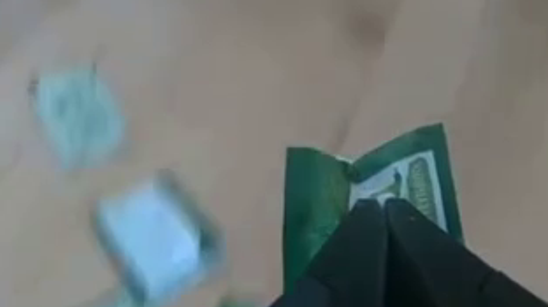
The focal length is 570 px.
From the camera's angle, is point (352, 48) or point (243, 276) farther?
point (352, 48)

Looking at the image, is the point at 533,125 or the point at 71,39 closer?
the point at 533,125

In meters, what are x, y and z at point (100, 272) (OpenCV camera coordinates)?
(-0.071, 0.049, 0.243)

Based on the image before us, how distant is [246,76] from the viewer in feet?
1.035

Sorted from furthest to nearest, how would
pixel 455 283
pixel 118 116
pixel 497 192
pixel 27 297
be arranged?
pixel 118 116 > pixel 497 192 > pixel 27 297 > pixel 455 283

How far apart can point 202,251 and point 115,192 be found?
0.052m

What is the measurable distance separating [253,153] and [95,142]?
0.076 m

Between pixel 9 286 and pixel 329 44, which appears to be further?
pixel 329 44

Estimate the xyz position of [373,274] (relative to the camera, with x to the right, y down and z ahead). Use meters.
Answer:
(0.013, 0.016, 0.076)

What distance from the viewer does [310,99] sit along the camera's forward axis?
306mm

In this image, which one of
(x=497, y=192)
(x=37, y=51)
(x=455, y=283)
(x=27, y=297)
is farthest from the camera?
(x=37, y=51)

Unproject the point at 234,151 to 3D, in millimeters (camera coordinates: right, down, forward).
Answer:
(-19, -1, 283)

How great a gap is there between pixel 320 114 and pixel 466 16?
13.0 centimetres

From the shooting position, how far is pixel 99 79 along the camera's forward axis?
311 mm

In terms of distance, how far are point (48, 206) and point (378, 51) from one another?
0.635ft

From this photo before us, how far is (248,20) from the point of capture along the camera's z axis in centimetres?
34.5

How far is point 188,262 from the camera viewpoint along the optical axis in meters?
0.244

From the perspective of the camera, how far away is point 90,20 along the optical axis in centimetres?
34.1

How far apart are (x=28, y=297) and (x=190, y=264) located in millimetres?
64

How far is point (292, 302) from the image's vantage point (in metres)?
0.069

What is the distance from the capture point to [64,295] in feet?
0.776

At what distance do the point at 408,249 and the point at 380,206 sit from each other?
2.1 centimetres

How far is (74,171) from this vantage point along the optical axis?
0.274 meters
